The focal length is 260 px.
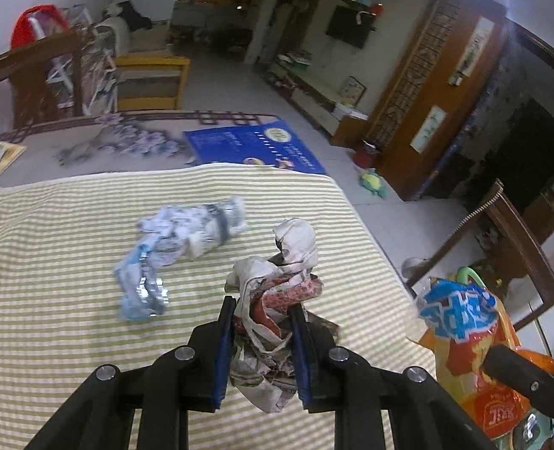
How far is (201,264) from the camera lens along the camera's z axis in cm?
30.1

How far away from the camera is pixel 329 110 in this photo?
2.57m

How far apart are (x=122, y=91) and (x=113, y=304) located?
1.91 m

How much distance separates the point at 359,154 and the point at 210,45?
169.41 inches

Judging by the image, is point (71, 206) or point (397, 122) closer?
point (71, 206)

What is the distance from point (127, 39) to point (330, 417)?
322.2 cm

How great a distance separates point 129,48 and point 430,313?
3.25 meters

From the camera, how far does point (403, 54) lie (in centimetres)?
190.2

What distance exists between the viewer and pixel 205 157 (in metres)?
0.44

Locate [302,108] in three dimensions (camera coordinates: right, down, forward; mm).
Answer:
(322, -1397, 2905)

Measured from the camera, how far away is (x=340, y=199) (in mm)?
495

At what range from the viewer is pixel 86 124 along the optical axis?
0.42m

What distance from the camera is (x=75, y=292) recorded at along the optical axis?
0.22m

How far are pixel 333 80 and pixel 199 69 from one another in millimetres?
1860

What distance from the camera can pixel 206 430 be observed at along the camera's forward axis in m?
0.18

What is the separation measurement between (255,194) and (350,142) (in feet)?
8.17

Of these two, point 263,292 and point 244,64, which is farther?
point 244,64

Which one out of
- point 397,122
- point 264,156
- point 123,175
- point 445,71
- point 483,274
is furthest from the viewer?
point 397,122

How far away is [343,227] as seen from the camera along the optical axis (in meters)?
0.44

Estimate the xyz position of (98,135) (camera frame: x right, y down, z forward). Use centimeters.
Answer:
(-35.1, -18.7, 41.0)

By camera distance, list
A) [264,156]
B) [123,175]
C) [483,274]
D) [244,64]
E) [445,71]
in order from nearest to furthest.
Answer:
[123,175] → [264,156] → [483,274] → [445,71] → [244,64]

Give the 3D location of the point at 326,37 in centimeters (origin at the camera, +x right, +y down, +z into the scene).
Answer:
(69.7, -254.0, 281.3)
